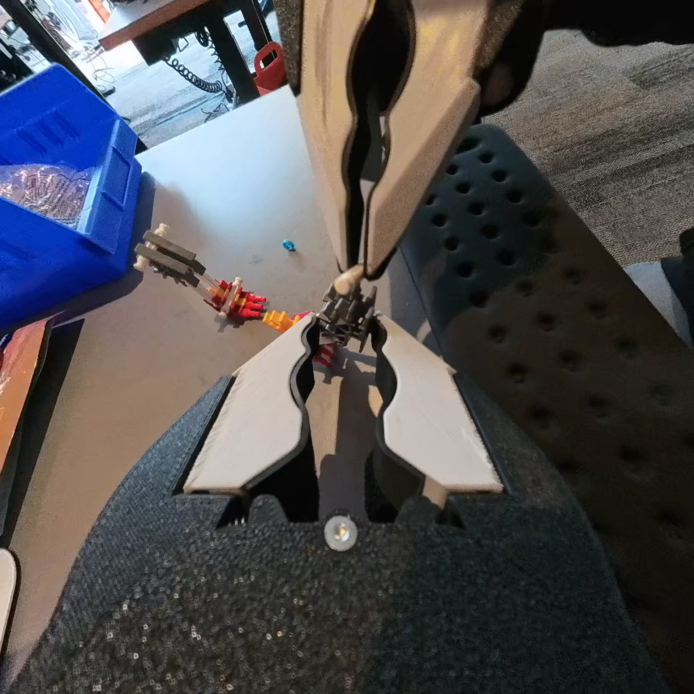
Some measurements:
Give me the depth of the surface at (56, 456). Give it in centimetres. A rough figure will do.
roughly 22 centimetres

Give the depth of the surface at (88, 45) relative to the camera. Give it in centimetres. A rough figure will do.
roughly 306 centimetres

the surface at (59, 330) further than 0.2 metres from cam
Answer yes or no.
yes

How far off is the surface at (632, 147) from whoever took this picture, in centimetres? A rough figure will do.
roughly 104 centimetres

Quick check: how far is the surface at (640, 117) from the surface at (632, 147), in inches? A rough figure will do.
roughly 7 inches

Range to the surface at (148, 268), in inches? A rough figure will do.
roughly 11 inches

